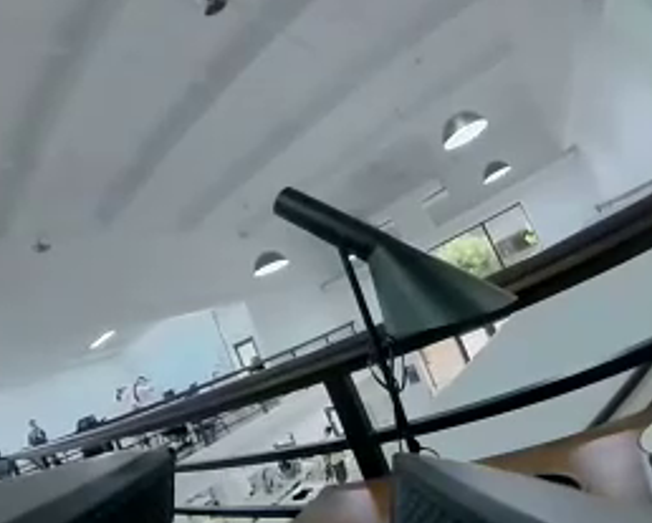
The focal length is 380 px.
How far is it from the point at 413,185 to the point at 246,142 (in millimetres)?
3556

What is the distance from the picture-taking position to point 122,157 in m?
4.005

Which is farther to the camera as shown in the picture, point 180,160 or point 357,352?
point 180,160

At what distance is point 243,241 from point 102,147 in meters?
3.395

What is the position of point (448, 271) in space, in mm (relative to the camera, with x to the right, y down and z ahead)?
(158, 13, 487)

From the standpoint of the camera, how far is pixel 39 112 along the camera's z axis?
2.838 meters

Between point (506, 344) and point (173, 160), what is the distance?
13.655 ft

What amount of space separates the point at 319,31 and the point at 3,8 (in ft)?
9.674

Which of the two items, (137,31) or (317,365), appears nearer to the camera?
(317,365)

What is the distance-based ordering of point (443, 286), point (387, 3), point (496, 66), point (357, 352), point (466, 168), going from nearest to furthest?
point (443, 286) → point (357, 352) → point (387, 3) → point (496, 66) → point (466, 168)

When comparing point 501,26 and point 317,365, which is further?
point 501,26

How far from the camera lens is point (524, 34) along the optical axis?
4463mm

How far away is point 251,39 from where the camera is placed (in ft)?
11.277

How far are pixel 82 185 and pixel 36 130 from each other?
1085 mm

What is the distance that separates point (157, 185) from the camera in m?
4.753

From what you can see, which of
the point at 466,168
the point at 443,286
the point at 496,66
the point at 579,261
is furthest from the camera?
the point at 466,168

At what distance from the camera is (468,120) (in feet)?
12.691

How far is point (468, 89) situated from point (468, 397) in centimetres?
479.2

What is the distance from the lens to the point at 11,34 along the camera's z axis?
2.059m

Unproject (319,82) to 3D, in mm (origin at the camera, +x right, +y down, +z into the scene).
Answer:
(-45, -2178, 4411)

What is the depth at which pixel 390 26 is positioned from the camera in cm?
399.6

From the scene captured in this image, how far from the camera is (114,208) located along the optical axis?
4.701 metres

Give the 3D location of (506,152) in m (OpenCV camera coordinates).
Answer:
(3.210, -1.910, 6.424)
